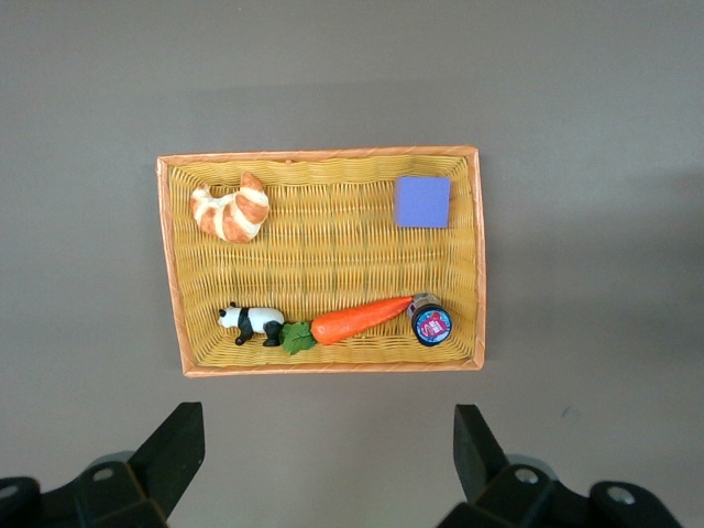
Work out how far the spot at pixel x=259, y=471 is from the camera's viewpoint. 0.641 m from the camera.
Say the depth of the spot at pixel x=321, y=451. 0.636 m.
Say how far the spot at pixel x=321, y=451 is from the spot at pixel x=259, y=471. approx 0.101 m
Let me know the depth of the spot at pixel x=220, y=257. 0.591 m.
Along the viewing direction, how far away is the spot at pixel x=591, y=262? 0.596 m.
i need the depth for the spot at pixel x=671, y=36 Depth: 0.555 m.
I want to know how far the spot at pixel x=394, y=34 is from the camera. Depth: 0.555 m.
